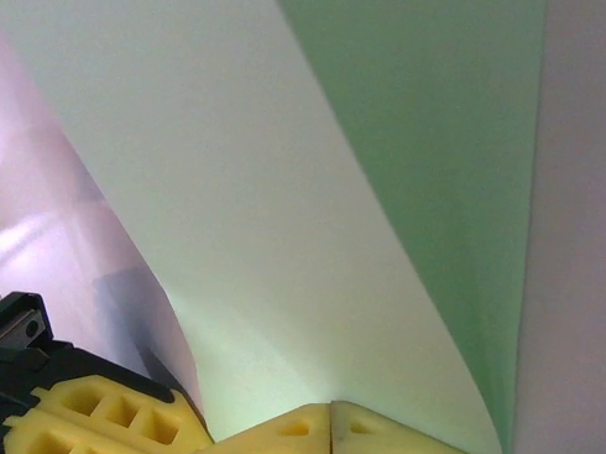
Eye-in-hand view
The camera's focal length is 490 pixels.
camera-to-point at (x=463, y=238) distance	62mm
depth to the point at (x=548, y=415)	59mm
range the point at (x=463, y=238) to the point at (x=19, y=197)	364mm
more distant of the point at (x=290, y=275) / the point at (x=19, y=197)	The point at (x=19, y=197)
